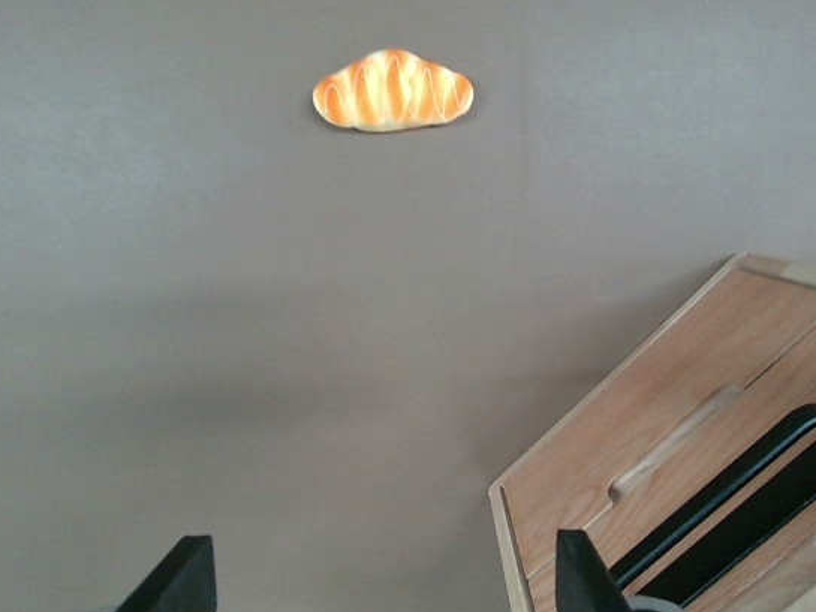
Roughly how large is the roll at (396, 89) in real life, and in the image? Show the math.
True span ~ 13.3 cm
Edges: (312, 100), (469, 80)
Apparent span = sqrt((469 - 312)**2 + (100 - 80)**2) = 158 px
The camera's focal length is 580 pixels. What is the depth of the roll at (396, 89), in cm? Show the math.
Depth = focal length * true span / apparent span = 580 * 13.3 / 158 = 48.8 cm
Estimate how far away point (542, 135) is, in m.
0.515
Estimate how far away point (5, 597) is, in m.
0.620
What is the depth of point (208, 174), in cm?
52.0
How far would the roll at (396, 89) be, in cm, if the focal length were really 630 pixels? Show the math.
Depth = focal length * true span / apparent span = 630 * 13.3 / 158 = 53.0 cm
